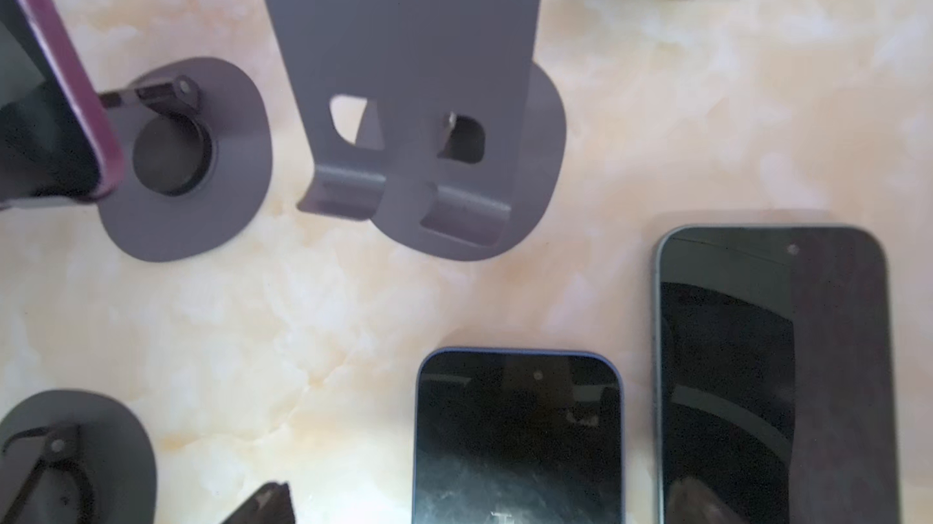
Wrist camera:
The larger flat phone seen at [773, 408] and the blue phone seen at [517, 495]: which one is farther from the gripper's fingertips?
(1) the blue phone
(2) the larger flat phone
(2)
Is moving the gripper left a move away from the empty purple stand seen at [411, 39]?
(1) No
(2) Yes
(1)
Toward the larger flat phone seen at [773, 408] in the image: is the empty purple stand seen at [411, 39] moved up or down?
(1) up
(2) down
(2)
Is the larger flat phone seen at [773, 408] at a smaller or larger distance from the camera than the empty purple stand seen at [411, 39]? Choose closer or farther.
(1) farther
(2) closer
(1)
